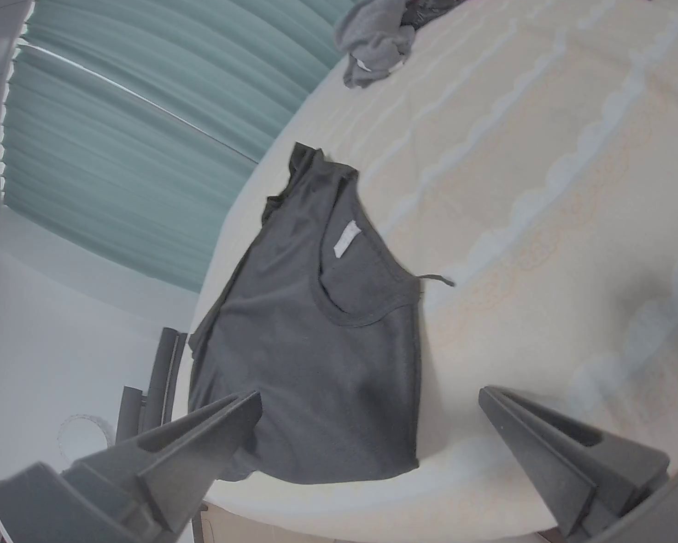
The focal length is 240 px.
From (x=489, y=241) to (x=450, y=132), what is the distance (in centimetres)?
10.7

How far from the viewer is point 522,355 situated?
75 mm

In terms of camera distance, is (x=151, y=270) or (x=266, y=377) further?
(x=151, y=270)

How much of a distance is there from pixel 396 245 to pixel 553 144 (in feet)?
0.377

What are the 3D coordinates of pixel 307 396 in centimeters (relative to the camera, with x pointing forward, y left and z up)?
(16.0, 2.4, -8.9)

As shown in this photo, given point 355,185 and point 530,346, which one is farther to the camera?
point 355,185

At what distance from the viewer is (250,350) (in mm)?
274

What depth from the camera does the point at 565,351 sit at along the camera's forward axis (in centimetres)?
6.2

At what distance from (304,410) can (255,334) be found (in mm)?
150

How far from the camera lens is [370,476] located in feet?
0.305

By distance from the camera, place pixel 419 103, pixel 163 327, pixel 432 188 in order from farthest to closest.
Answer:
pixel 163 327 → pixel 419 103 → pixel 432 188

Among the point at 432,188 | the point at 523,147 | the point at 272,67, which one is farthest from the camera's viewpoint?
the point at 272,67

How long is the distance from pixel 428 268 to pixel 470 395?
0.072 metres

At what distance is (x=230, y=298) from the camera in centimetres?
45.0

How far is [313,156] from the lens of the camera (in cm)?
33.6

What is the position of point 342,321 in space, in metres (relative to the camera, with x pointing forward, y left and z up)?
(0.165, -0.002, -0.035)

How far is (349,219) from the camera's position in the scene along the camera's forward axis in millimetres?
217

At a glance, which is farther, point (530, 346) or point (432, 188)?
point (432, 188)

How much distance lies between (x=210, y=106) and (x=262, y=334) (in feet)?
5.495

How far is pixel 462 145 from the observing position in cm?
14.3

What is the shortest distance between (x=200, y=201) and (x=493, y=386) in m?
2.117

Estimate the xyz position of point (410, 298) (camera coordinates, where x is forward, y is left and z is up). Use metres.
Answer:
(0.125, -0.038, -0.015)

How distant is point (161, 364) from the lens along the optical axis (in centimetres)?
182.6
